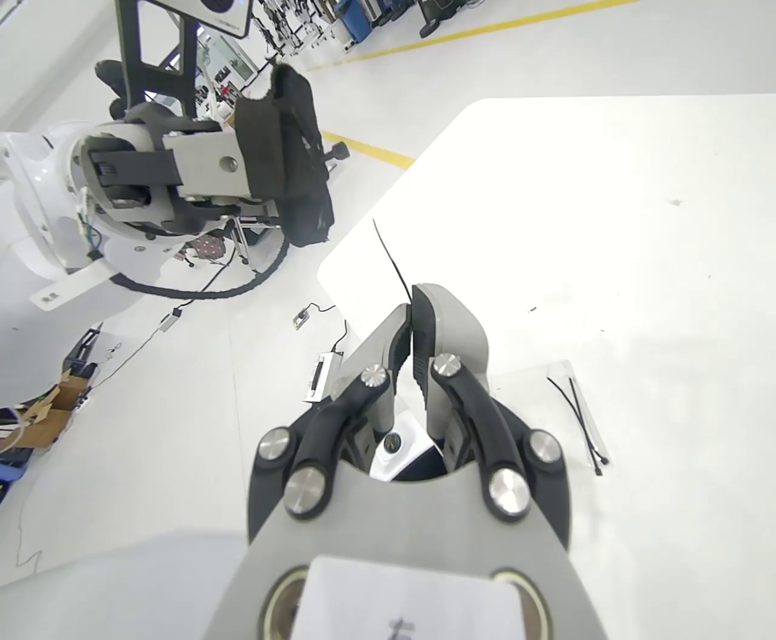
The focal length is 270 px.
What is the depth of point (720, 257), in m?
0.279
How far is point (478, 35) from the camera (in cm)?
247.0
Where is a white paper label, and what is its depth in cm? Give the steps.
Position in the image: (413, 599)
Edges: (302, 598), (521, 598)
Apparent span = 521 - 302 = 219 px
True span ~ 3.7 cm
Depth = focal length * true span / apparent span = 270 * 3.7 / 219 = 4.6 cm
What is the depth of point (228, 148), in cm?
9.1
